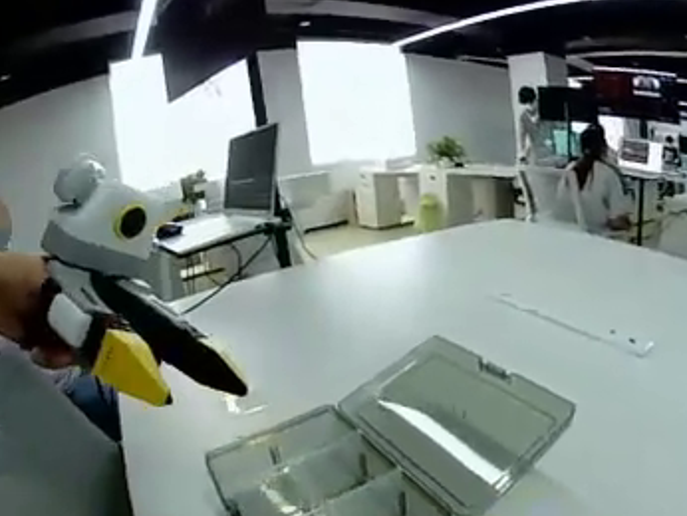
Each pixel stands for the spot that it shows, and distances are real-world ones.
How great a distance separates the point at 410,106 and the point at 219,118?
266.8cm

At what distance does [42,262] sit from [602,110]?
3.124 metres

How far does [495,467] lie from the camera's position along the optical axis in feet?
0.793

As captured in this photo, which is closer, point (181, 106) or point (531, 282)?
point (531, 282)

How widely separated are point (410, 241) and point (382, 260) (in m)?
0.207

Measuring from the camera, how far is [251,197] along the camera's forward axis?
43.32 inches

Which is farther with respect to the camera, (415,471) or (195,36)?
(195,36)

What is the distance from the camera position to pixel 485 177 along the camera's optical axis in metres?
3.883

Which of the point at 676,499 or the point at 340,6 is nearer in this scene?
the point at 676,499

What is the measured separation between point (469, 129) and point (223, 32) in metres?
5.204

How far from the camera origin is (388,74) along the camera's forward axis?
16.377ft

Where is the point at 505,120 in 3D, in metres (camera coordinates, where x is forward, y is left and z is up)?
(5.701, -2.351, 2.154)

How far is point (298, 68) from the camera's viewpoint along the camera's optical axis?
4612mm

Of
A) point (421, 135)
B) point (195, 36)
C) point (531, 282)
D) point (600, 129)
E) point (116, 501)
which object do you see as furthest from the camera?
point (421, 135)

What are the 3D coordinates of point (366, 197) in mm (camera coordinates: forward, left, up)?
(4824, -262, 708)

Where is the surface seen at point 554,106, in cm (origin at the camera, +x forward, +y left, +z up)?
(321.2, -182.2, 143.9)

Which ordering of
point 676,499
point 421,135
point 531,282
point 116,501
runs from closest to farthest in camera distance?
point 676,499, point 116,501, point 531,282, point 421,135

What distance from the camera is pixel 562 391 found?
384mm

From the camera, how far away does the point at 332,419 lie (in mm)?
332

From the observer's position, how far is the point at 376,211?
15.480ft

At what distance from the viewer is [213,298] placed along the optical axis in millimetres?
840

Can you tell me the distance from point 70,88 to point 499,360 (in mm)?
4554

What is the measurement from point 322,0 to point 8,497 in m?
4.651
